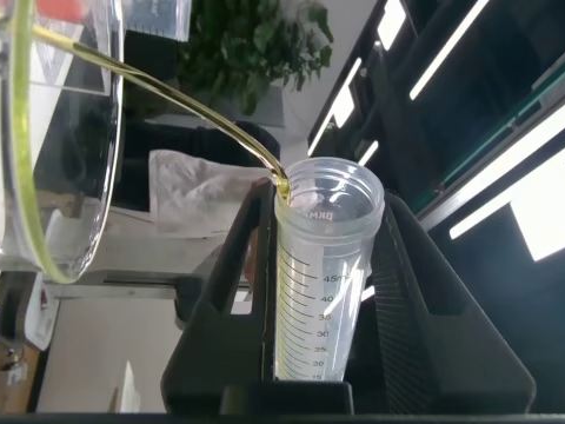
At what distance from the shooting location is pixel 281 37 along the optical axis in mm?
2754

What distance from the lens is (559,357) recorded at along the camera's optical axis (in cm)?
275.6

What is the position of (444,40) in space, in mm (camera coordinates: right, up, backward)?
(1569, 1657, -3651)

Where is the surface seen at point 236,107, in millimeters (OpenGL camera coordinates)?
(-347, 783, -2896)

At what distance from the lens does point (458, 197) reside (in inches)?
119.08

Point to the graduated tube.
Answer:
(319, 271)

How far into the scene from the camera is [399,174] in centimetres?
428.9

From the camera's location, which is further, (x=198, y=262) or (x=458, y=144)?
(x=458, y=144)

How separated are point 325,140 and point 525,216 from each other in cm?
315.4

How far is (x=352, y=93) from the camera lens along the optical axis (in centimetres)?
510.4

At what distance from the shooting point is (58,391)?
8.670 feet

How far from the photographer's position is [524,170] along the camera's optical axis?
2740mm

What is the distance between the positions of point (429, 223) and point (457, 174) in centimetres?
51.9

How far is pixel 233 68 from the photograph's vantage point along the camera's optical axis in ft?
8.94

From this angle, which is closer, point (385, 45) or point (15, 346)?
point (15, 346)

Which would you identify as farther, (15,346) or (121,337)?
(121,337)

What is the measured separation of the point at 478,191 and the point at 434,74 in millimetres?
1467

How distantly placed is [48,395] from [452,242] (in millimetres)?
3582
